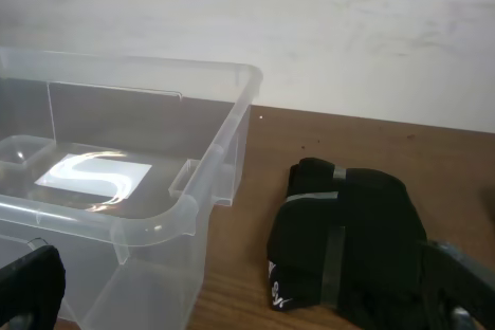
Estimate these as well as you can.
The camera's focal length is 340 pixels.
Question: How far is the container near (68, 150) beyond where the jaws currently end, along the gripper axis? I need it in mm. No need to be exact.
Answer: 354 mm

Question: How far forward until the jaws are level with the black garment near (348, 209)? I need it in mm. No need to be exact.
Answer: 177 mm

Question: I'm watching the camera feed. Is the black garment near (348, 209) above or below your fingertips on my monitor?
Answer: above

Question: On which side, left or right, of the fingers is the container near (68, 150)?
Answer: left

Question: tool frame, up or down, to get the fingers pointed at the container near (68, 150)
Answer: down

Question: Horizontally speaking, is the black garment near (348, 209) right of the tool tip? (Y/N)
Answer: Y

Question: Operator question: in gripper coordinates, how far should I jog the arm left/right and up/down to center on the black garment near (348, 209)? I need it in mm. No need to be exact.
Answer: 106 mm to the right; 111 mm down

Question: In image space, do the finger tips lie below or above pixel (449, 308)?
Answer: above

